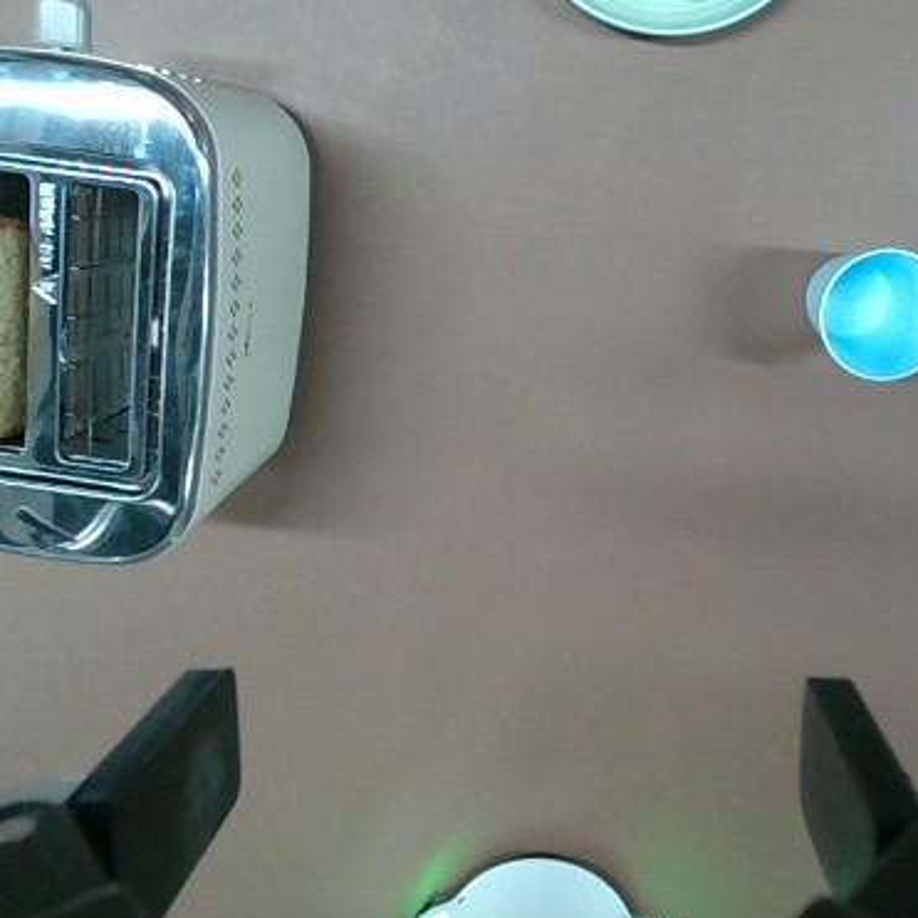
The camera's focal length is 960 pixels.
What is the forward (approach-axis) distance from the jaw tips to the toaster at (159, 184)? Answer in a sentence. Moving straight along its axis, the tool tip reaches the level of the toaster after 0.295 meters.
Check the wrist cam and decide if the hand goes up or down to aim at the toaster. Answer in a sentence. In my own camera frame, to point at the toaster I have to go up.
Quick one: lateral offset from the jaws to the toaster? Answer in a sentence. The lateral move that lines the hand up with the toaster is 0.188 meters to the left.
